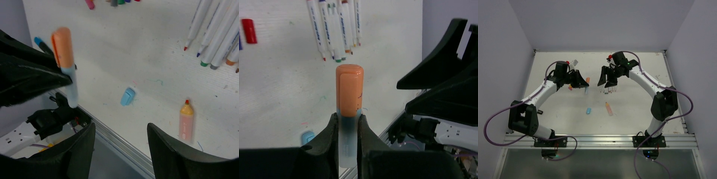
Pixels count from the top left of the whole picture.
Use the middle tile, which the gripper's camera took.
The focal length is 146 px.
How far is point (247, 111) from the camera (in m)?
0.210
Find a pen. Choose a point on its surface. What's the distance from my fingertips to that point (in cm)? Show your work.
Where the fingertips would meet: at (352, 114), depth ≈ 14.8 cm
Pen: at (347, 143), depth ≈ 13.6 cm
Ahead = object depth − fingertip depth = 13.6 − 14.8 = -1.2 cm
Right of the fingertips ≈ -0.4 cm
Down from the fingertips ≈ 2.6 cm
Total distance = √(ahead² + right² + down²) = √((-1.2)² + (-0.4)² + 2.6²) = 2.9 cm
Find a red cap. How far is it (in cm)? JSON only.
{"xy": [249, 31], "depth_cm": 19.1}
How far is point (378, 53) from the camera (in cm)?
42.6
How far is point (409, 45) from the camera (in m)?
0.571
